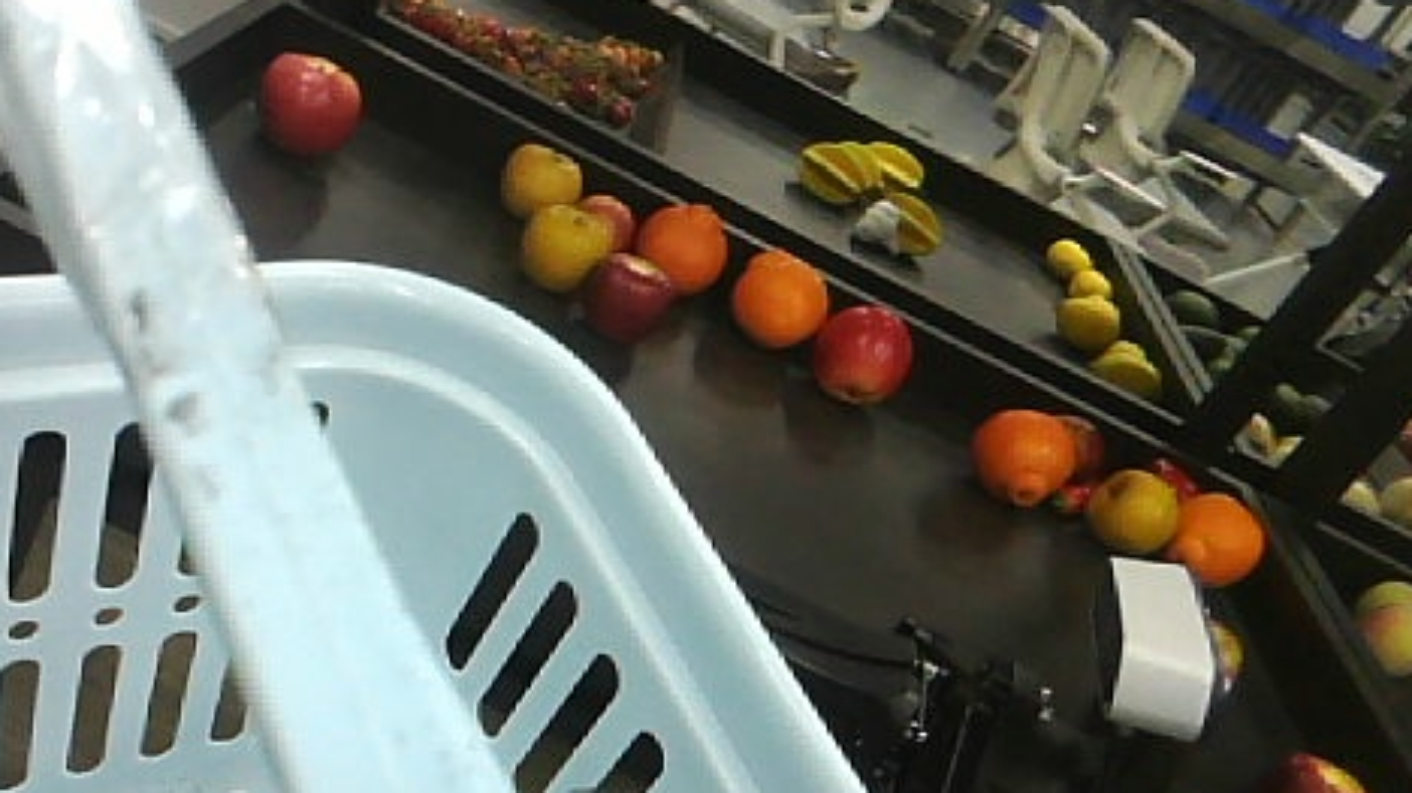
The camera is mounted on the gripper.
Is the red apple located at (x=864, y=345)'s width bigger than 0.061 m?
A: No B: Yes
B
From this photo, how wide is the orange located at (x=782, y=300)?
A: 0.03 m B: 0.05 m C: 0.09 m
C
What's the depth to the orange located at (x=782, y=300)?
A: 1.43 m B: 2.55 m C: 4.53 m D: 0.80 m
A
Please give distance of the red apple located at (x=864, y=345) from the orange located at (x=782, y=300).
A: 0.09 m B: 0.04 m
A
